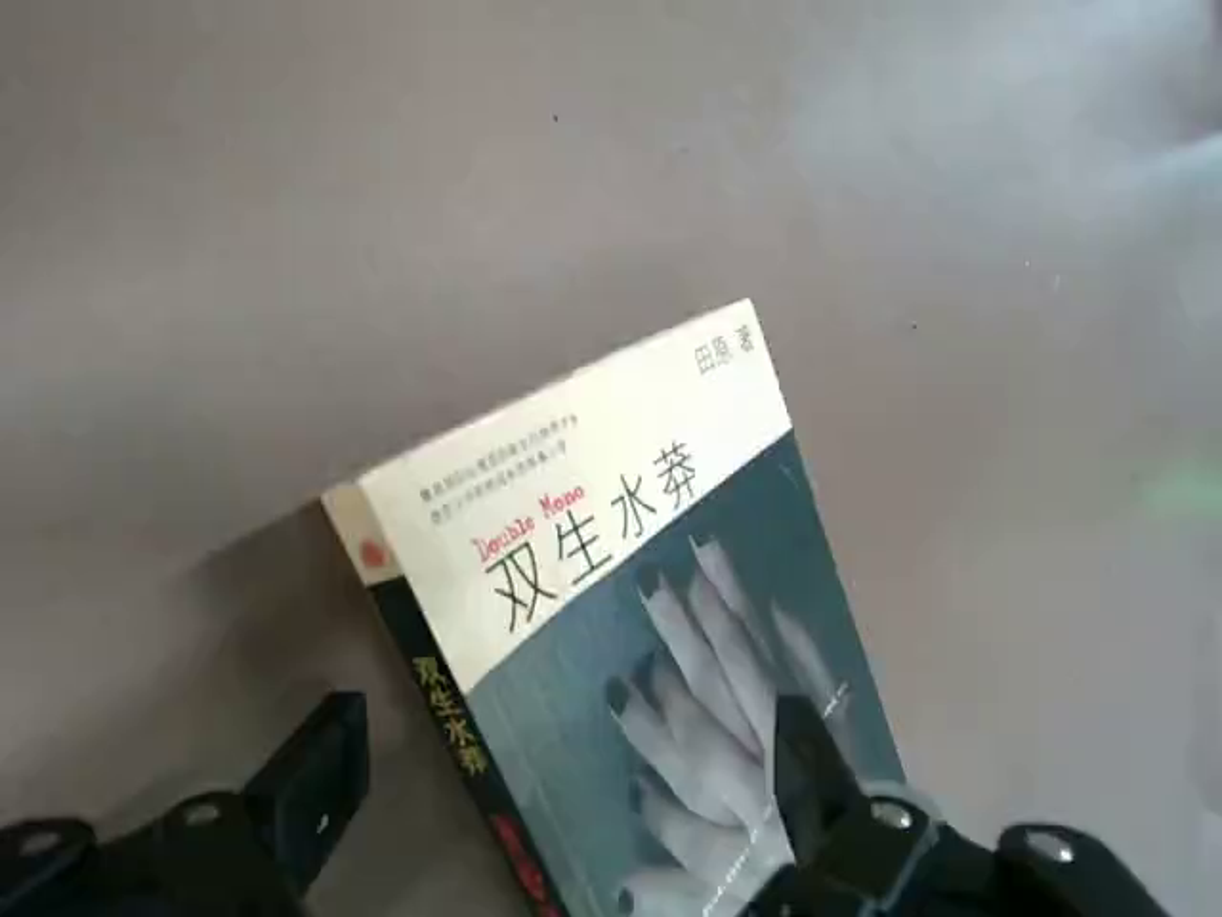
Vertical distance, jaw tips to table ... 5 cm
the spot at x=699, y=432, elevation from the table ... 2 cm
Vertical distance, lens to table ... 18 cm
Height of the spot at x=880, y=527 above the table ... 0 cm
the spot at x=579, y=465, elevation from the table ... 3 cm
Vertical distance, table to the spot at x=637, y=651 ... 3 cm
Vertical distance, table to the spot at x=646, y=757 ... 3 cm
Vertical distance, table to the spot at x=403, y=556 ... 4 cm
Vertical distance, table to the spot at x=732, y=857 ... 3 cm
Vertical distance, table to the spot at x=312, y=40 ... 0 cm
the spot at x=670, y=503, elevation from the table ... 2 cm
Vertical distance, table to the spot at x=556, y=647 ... 3 cm
